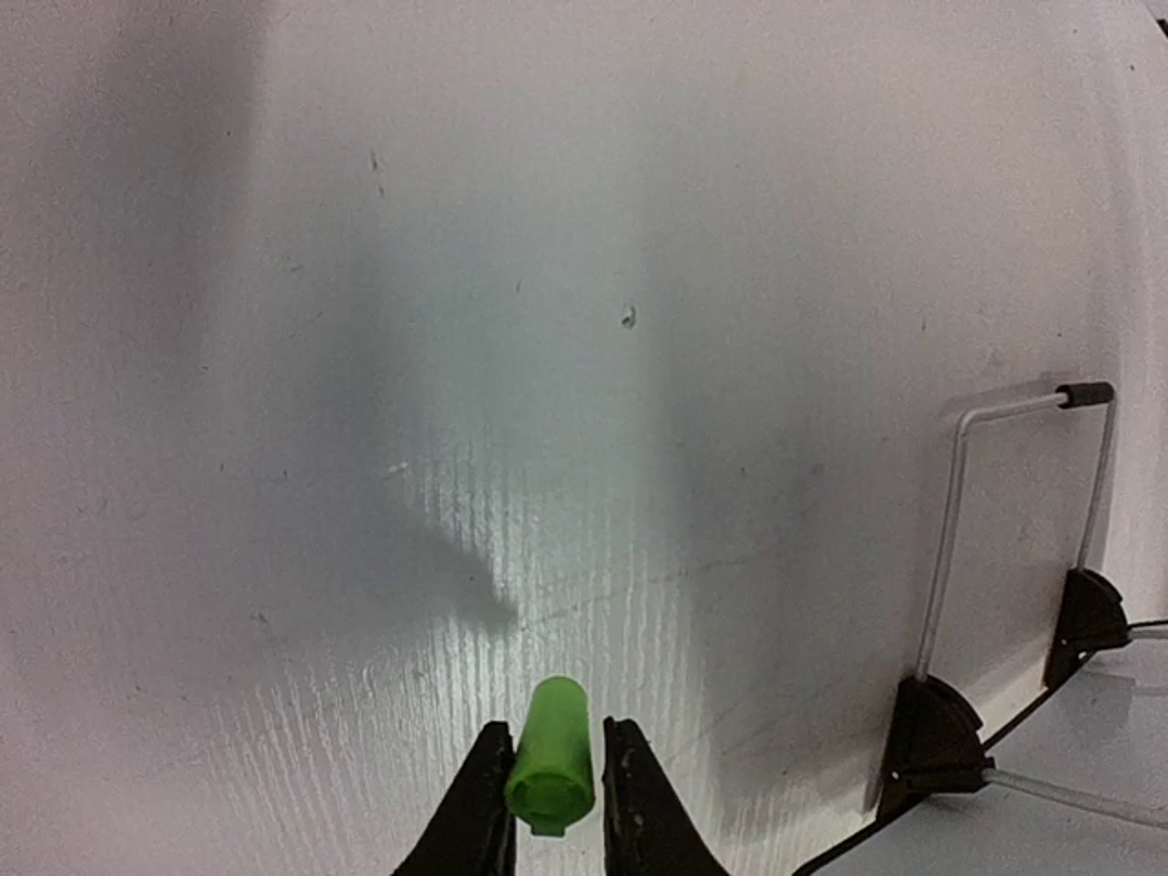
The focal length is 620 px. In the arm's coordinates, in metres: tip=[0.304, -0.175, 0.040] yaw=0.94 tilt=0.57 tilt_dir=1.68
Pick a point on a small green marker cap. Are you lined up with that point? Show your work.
Small green marker cap: at (550, 794)
Spot straight below the gripper: (562, 731)
Gap right in the image ~ -0.012 m
Gap up in the image ~ 0.004 m
Image right, in the arm's axes = (cos(yaw), sin(yaw)) = (cos(0.94), sin(0.94)) = (0.590, 0.808)
Image up, in the arm's axes = (-sin(yaw), cos(yaw)) = (-0.808, 0.590)
Move = gap right * image right + gap up * image up = -0.012 * (0.590, 0.808) + 0.004 * (-0.808, 0.590) = (-0.010, -0.007) m
Target = tip + move = (0.304, -0.175) + (-0.010, -0.007) = (0.294, -0.182) m
Distance to move = sqrt((-0.010)**2 + (-0.007)**2) = 0.012 m
Lined up (within 0.02 m)? 0.012 < 0.02, so yes
